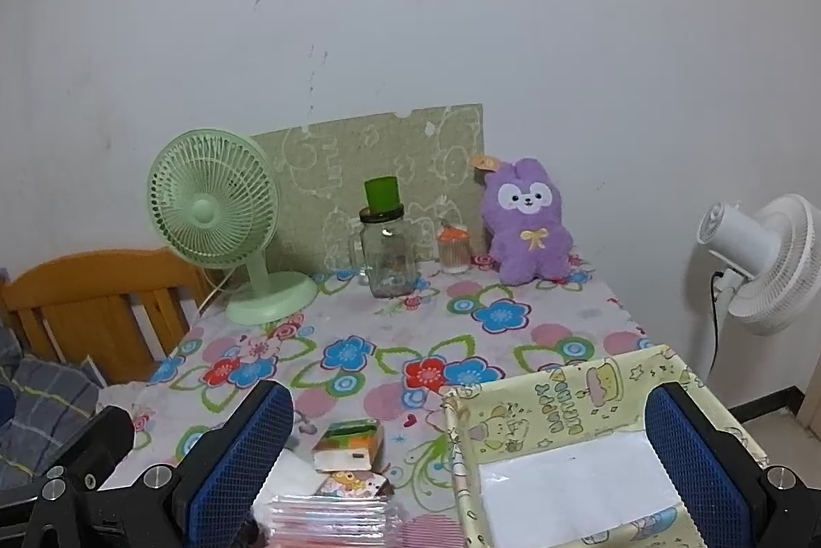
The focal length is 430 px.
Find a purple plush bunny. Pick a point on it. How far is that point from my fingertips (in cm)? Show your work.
Where the fingertips would meet: at (471, 382), depth ≈ 12.9 cm
Purple plush bunny: at (531, 243), depth ≈ 66.8 cm
Forward = object depth - fingertip depth = 66.8 - 12.9 = 53.9 cm
Right of the fingertips ≈ 9.9 cm
Down from the fingertips ≈ -6.9 cm
Total distance = sqrt(forward^2 + right^2 + down^2) = sqrt(53.9^2 + 9.9^2 + (-6.9)^2) = 55.2 cm
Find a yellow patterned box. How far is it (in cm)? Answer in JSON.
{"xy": [577, 403], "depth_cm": 33.2}
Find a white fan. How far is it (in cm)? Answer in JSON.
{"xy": [774, 253], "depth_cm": 65.1}
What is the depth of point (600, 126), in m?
0.744
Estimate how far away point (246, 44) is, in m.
0.625
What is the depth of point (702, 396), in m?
0.275
